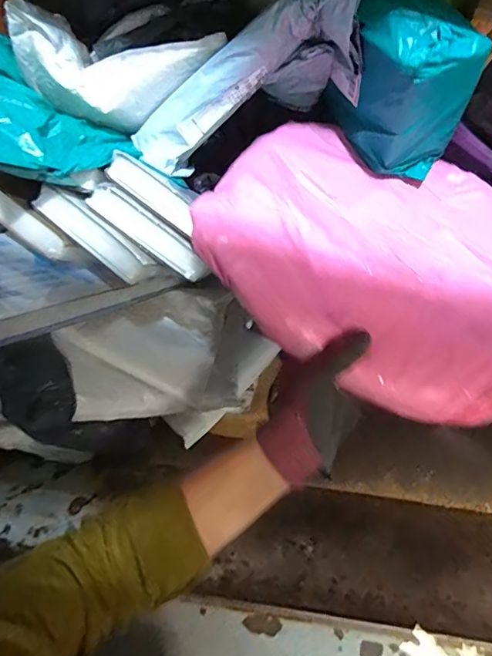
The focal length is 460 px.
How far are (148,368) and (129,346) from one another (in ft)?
0.120

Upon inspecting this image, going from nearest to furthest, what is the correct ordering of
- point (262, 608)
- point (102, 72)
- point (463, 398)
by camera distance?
point (463, 398), point (102, 72), point (262, 608)

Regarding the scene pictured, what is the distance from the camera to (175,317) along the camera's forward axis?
66.9 cm

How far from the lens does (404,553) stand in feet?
1.979

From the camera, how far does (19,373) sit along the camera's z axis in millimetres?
511

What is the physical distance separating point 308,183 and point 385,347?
0.662 feet

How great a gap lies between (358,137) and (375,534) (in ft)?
1.640

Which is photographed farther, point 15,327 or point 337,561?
point 337,561

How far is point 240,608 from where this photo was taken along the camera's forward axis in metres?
0.536

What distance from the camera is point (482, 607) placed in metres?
0.543

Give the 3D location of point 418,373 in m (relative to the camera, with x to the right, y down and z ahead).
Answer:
(0.151, 0.033, 0.403)

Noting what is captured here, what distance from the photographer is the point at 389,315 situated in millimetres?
422

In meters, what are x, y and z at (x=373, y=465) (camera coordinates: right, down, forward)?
(0.190, 0.187, 0.707)

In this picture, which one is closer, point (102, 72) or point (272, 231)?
point (272, 231)

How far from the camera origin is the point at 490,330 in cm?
43.6

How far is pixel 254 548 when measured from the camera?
0.590m

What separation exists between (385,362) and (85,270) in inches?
13.97

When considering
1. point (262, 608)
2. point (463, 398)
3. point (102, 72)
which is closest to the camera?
point (463, 398)

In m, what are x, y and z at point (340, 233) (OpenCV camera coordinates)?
(0.100, -0.105, 0.463)

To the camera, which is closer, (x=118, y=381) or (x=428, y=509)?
(x=118, y=381)

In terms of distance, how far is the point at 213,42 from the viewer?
1.562ft

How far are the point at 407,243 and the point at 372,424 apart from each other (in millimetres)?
312

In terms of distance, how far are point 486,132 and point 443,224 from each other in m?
0.171
